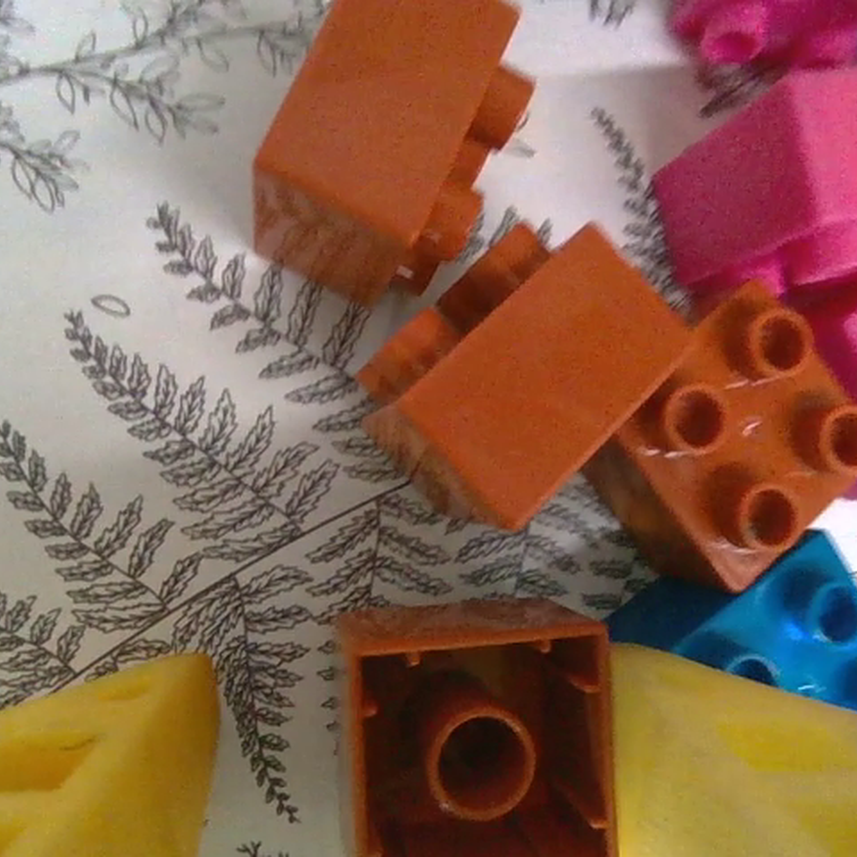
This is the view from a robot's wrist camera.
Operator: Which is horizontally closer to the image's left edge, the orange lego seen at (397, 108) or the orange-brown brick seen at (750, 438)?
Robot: the orange lego
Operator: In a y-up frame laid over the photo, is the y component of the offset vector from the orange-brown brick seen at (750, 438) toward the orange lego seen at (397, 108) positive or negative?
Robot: positive
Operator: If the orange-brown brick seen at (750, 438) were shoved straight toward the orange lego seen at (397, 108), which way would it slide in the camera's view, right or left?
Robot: left
